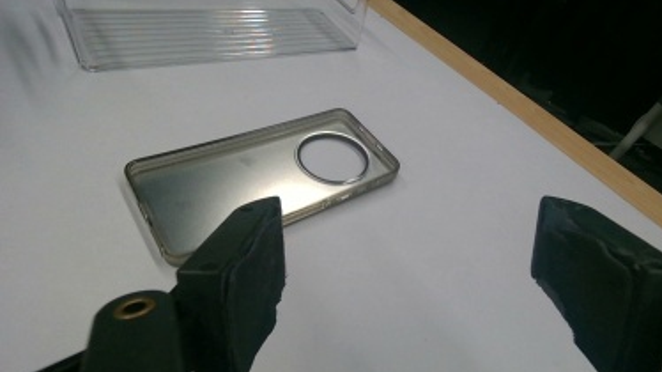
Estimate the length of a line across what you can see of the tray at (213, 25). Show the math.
Actual size: about 25.5 cm
Opposite edges: (66, 27), (361, 27)
Size in the image = 361 - 66 = 295 px
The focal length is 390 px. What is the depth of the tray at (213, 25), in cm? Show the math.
Distance = focal length * actual size / size in the image = 390 * 25.5 / 295 = 33.7 cm
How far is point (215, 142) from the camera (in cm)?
26.6
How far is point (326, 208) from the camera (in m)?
0.255
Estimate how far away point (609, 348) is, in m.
0.072
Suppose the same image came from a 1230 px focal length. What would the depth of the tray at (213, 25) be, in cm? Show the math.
Distance = focal length * actual size / size in the image = 1230 * 25.5 / 295 = 106.3 cm
